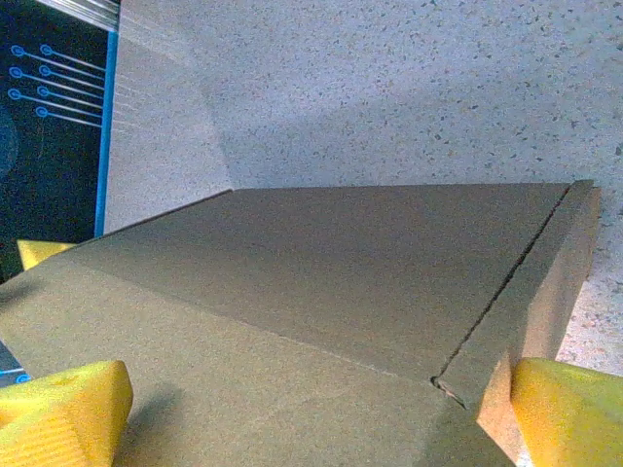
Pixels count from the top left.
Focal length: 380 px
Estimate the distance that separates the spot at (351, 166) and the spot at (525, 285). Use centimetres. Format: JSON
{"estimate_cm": 20.9}

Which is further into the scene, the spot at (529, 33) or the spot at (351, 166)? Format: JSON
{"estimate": "spot at (351, 166)"}

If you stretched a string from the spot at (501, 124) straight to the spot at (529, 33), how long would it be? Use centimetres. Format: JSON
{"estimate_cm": 5.3}

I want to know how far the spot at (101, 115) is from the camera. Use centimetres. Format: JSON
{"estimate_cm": 73.9}

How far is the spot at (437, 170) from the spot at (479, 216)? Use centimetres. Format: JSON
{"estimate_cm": 9.3}

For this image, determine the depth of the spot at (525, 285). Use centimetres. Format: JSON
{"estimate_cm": 10.5}

